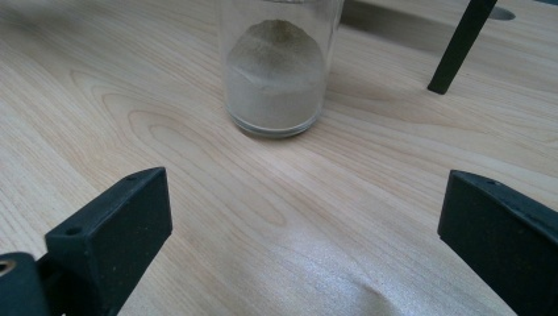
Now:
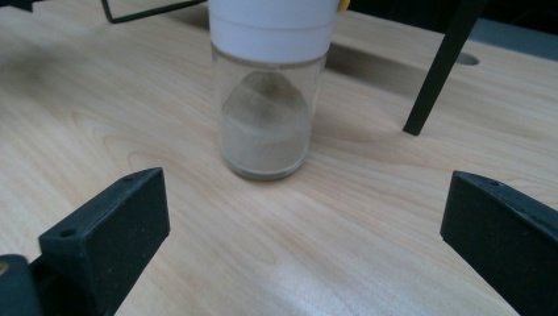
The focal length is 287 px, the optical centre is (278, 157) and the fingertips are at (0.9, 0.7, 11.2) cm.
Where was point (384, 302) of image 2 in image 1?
[407, 268]
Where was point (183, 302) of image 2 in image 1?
[185, 264]
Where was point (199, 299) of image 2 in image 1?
[202, 261]
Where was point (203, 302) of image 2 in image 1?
[206, 264]
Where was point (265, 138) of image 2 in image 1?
[274, 90]
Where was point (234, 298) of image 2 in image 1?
[241, 260]
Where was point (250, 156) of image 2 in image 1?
[259, 110]
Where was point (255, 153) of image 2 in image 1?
[264, 107]
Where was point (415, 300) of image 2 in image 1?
[440, 267]
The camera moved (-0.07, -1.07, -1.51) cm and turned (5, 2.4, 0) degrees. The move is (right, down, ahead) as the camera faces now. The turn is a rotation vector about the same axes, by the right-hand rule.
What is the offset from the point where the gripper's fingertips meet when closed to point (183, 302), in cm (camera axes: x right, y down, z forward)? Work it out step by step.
Match in image 1: (185, 264)
Lens distortion: small
Corrected for the turn = (185, 264) rotated by (-5, -2.4, 0) degrees = (168, 295)
Disparity in x = 168 - 183 = -15 px
Pixels from centre = 168 - 278 = -110 px
Depth = (focal length * move right - pixels from centre * move ahead) / disparity = (287 * (-0.07) - (-110) * (-1.51)) / (-15) = (-20.09 - 166.1) / (-15) = -186.19 / (-15) = 12.4 cm
Right of the camera = (x - centre x) * depth / focal length = (183 - 278) * 12.4 / 287 = -4.1 cm
Down from the camera = (y - centre y) * depth / focal length = (302 - 157) * 12.4 / 287 = 6.3 cm
Offset = (right, down, depth) - fingertips = (-4.1, 6.3, 12.4) - (0.9, 0.7, 11.2) = (-5.0, 5.6, 1.2) cm
Between the fingers? no
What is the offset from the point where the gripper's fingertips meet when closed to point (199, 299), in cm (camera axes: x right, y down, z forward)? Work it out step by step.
Match in image 1: (202, 261)
Lens distortion: small
Corrected for the turn = (202, 261) rotated by (-5, -2.4, 0) degrees = (186, 292)
Disparity in x = 186 - 199 = -13 px
Pixels from centre = 186 - 278 = -92 px
Depth = (focal length * move right - pixels from centre * move ahead) / disparity = (287 * (-0.07) - (-92) * (-1.51)) / (-13) = (-20.09 - 138.92) / (-13) = -159.01 / (-13) = 12.2 cm
Right of the camera = (x - centre x) * depth / focal length = (199 - 278) * 12.2 / 287 = -3.4 cm
Down from the camera = (y - centre y) * depth / focal length = (299 - 157) * 12.2 / 287 = 6.0 cm
Offset = (right, down, depth) - fingertips = (-3.4, 6.0, 12.2) - (0.9, 0.7, 11.2) = (-4.3, 5.3, 1.0) cm
Between the fingers? no
